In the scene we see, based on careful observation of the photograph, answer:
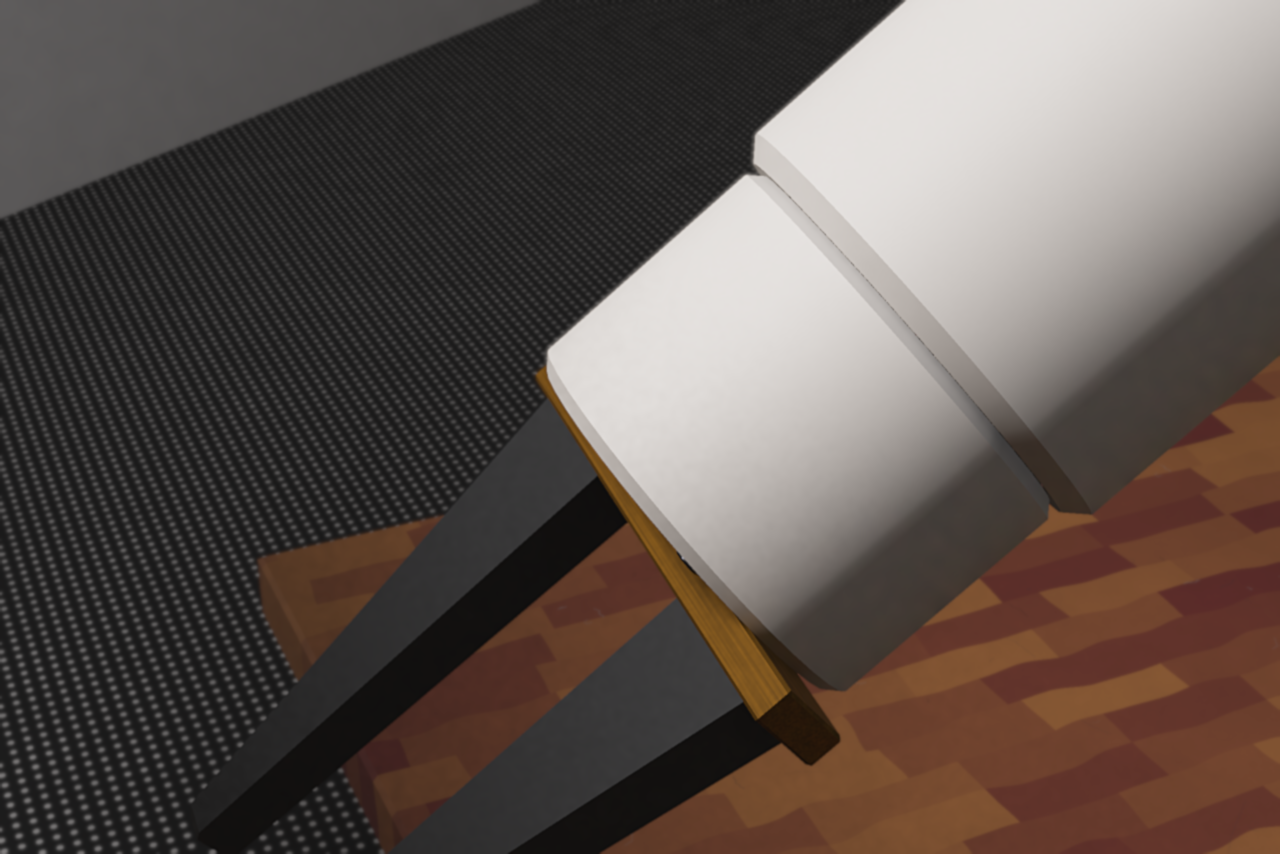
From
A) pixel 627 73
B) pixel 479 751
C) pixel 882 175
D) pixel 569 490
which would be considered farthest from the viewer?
pixel 627 73

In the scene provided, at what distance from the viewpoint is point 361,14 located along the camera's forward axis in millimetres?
3040

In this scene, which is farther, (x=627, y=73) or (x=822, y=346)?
(x=627, y=73)

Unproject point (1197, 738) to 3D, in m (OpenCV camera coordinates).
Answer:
(0.198, 0.111, 0.714)

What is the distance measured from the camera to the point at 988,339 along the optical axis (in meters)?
0.253

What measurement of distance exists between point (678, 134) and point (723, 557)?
2640 millimetres

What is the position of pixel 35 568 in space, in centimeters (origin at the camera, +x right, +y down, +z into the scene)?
(-57.0, 13.3, 189.6)

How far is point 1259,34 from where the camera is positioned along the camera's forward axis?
249 millimetres

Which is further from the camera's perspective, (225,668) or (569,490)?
(225,668)

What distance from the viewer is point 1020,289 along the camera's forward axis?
0.828 feet

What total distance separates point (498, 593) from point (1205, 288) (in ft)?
0.378

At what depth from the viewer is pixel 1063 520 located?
0.839 m

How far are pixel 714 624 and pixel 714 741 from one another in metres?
0.016

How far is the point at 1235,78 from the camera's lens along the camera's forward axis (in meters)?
0.249

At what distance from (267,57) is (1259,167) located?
277.0cm

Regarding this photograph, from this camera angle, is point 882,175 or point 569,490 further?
point 569,490

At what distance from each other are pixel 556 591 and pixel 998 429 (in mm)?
541

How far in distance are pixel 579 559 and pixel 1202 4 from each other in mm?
123

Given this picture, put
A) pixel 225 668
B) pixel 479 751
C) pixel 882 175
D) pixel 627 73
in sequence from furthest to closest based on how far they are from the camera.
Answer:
pixel 627 73
pixel 225 668
pixel 479 751
pixel 882 175

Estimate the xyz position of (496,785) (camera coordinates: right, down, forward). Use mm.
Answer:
(-20, 50, 278)

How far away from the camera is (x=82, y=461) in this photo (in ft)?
6.783

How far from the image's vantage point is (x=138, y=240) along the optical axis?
254.1 centimetres

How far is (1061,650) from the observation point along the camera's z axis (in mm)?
759
